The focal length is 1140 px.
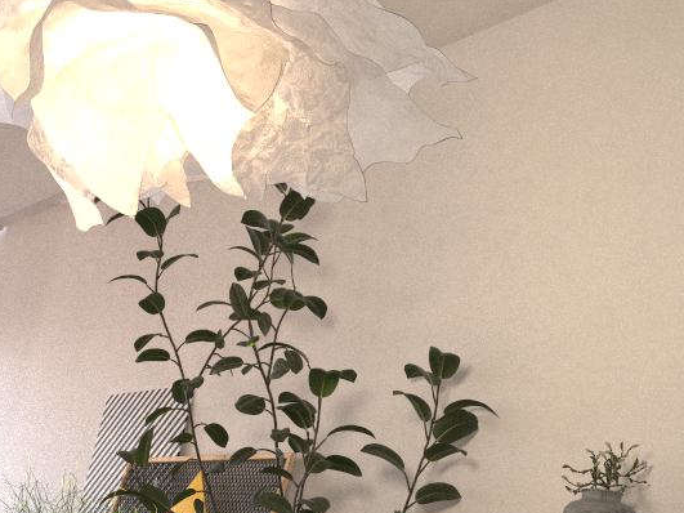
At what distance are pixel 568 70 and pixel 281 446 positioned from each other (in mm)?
2225

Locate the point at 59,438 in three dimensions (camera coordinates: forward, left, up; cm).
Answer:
(736, 186, -120)

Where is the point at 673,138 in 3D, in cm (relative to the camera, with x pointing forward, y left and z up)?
(439, -122, 43)

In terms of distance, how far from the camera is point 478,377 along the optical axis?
4.76 metres

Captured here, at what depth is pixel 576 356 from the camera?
14.5 feet

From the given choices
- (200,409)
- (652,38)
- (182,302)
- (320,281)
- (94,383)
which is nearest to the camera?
(652,38)

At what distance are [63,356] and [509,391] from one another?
13.0 ft

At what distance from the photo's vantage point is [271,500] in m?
4.49

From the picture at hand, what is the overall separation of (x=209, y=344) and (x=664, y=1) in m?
3.02

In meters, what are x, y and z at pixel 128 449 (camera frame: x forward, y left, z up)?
(6.59, 1.26, -1.13)

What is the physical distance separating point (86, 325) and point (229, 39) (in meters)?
5.99

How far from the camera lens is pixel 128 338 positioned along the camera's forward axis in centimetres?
705

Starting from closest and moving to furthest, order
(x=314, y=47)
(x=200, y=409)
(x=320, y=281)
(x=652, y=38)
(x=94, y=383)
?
1. (x=314, y=47)
2. (x=652, y=38)
3. (x=320, y=281)
4. (x=200, y=409)
5. (x=94, y=383)

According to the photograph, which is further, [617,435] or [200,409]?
[200,409]

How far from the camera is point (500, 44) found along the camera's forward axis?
207 inches

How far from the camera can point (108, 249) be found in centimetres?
758

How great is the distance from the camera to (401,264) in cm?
532

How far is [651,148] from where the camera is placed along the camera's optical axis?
14.6 ft

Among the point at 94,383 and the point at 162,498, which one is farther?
the point at 94,383

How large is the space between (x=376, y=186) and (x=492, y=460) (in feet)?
5.30

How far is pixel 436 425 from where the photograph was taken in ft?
15.2

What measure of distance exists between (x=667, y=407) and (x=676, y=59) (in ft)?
4.41

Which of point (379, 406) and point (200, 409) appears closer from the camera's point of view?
point (379, 406)
